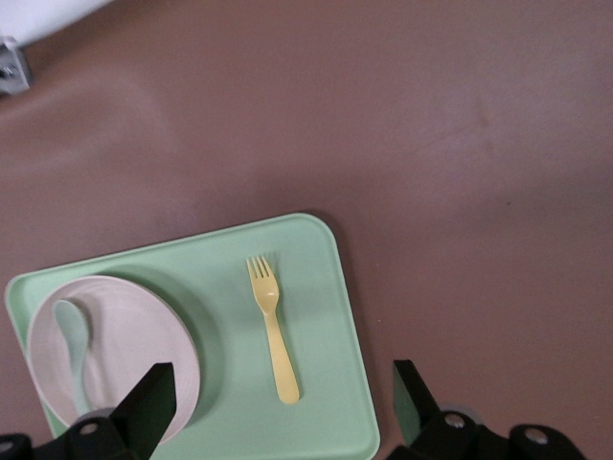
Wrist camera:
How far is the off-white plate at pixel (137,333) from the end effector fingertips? 29.2 cm, roughly.
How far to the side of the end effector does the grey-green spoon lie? Just about 24.3 cm left.
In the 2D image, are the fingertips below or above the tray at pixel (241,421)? In the 2D image, the fingertips are above the tray at pixel (241,421).
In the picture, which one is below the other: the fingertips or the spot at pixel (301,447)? In the picture, the spot at pixel (301,447) is below the fingertips.
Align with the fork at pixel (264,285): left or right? The answer is left.
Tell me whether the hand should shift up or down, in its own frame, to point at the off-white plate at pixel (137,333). It's down in the gripper's frame.
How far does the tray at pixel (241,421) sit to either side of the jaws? Should be 5.9 cm left.
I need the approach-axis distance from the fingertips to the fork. The fork is 19.6 cm ahead.
